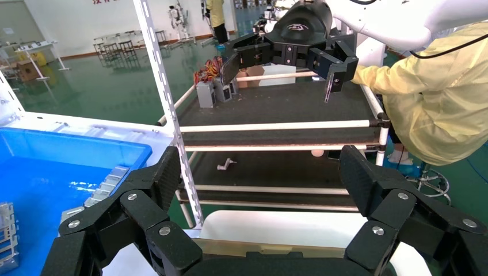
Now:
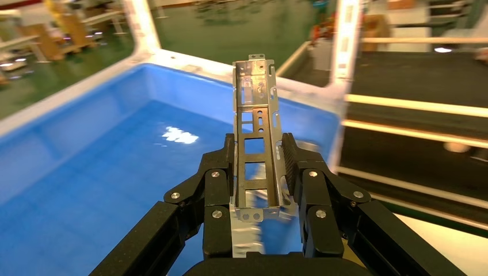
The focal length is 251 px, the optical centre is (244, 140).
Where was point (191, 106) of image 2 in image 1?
[49, 156]
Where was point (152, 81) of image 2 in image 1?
[9, 141]
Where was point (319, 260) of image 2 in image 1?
on the gripper
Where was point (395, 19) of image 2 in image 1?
hidden
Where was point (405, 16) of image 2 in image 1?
hidden
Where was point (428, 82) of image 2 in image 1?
[281, 107]
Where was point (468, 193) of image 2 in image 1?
[325, 186]
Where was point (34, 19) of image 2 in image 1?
out of view
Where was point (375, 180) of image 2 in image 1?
[261, 190]
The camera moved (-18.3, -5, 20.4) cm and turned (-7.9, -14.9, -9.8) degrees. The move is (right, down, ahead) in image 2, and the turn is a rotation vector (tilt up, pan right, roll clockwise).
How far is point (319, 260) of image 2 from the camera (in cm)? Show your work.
Match in image 1: it moves with the camera, so can't triangulate
Depth by eye ~ 7.0 cm
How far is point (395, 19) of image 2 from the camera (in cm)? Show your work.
Match in image 1: hidden, so can't triangulate
Depth by eye ~ 260.0 cm
